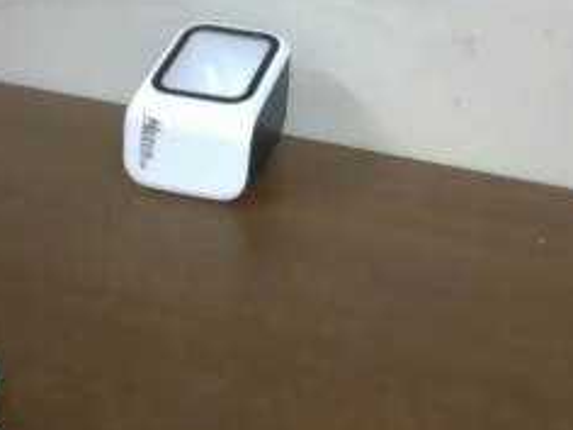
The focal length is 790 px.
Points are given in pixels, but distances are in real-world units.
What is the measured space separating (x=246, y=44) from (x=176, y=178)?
0.116 metres

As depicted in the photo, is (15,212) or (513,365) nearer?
(513,365)

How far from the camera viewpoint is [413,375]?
39.3cm

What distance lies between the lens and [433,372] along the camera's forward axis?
0.396 m

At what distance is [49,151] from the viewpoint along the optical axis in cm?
61.1

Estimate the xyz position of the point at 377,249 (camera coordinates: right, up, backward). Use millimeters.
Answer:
(60, -22, -507)

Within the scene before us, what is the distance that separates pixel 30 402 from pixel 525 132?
0.411 meters

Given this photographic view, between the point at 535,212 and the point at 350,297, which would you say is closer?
the point at 350,297

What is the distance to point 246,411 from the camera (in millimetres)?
366

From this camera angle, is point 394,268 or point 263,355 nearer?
point 263,355

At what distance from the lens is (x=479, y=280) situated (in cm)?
47.8

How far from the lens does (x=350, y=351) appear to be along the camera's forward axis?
41.0cm

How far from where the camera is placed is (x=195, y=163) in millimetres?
543

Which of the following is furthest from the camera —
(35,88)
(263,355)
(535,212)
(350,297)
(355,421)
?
(35,88)

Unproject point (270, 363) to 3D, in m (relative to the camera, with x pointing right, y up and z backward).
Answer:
(-0.007, -0.074, -0.397)

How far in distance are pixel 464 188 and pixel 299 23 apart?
184 mm

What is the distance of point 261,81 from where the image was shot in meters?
0.556

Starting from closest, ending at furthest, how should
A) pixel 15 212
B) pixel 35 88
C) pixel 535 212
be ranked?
pixel 15 212 → pixel 535 212 → pixel 35 88

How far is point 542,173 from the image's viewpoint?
0.610 meters

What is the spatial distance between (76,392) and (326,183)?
271 mm

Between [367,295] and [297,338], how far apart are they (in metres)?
0.062

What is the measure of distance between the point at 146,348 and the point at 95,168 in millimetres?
219

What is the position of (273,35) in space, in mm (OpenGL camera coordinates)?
(-8, 135, -602)
